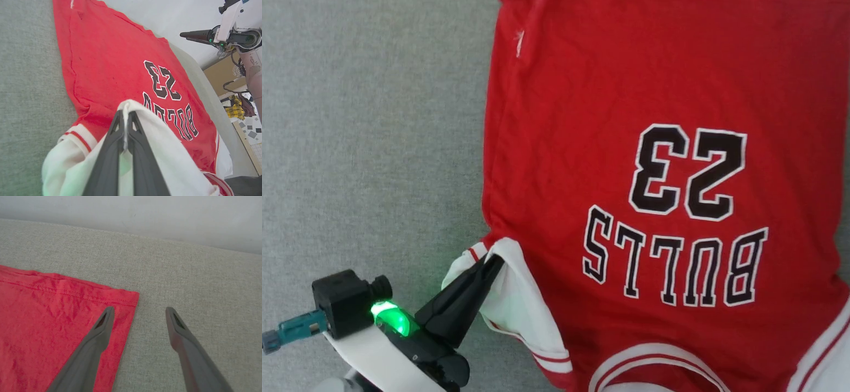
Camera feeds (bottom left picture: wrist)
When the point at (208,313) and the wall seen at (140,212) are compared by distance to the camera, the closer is the point at (208,313).
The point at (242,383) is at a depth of 14.0 centimetres.
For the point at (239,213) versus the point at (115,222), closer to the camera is the point at (239,213).
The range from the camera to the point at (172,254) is 19.9 centimetres.
